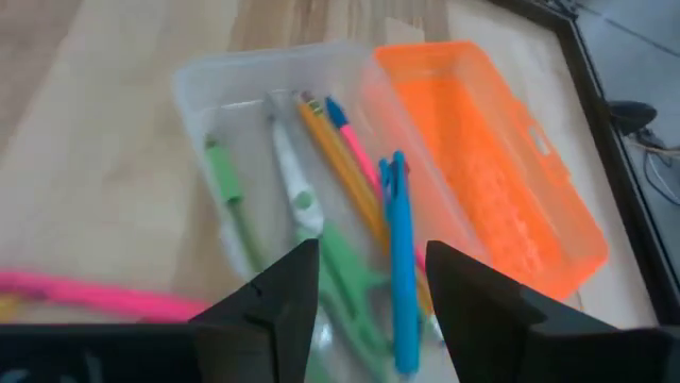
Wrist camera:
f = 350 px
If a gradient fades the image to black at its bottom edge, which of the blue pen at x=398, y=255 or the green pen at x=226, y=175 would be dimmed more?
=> the blue pen
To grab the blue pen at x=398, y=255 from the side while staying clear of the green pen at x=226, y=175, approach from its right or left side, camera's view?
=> right
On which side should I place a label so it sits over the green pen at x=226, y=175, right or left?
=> left
